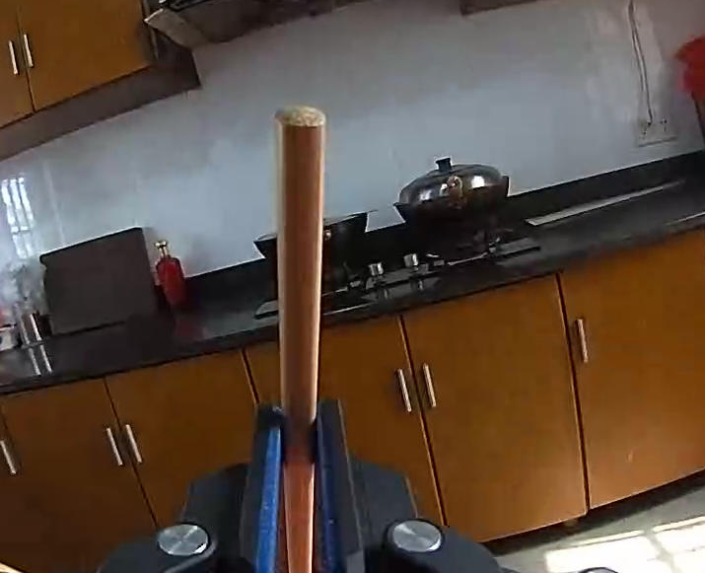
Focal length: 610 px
Input: I'd like the distance from the camera to the spot at pixel 469,381. Answer in a sentence.
Output: The z-distance from the camera to the spot at pixel 469,381 is 1.41m.
Input: Which is further off, the spot at pixel 78,93 or the spot at pixel 266,261? Answer in a sentence.
Output: Ranking the spot at pixel 78,93 and the spot at pixel 266,261 by depth, the farther comes out as the spot at pixel 266,261.
Input: Depth to the spot at pixel 110,113, please. Answer in a sentence.
Output: From the look of it, the spot at pixel 110,113 is 1.86m from the camera.
Input: Depth check: is the spot at pixel 44,484 in front of the spot at pixel 547,150 from the camera's point of view?
Output: yes
Input: Distance from camera to the spot at pixel 5,506: does it exceed 0.9m?
Output: yes
Input: Measure how far the spot at pixel 44,484 and the spot at pixel 266,261 are from each other. Answer in a sentence.
Output: The straight-line distance between the spot at pixel 44,484 and the spot at pixel 266,261 is 0.98m.
Input: For the log: distance between the spot at pixel 547,150 and the spot at pixel 110,113? Answer in a sentence.
Output: The spot at pixel 110,113 lies at a distance from the spot at pixel 547,150 of about 1.44m.
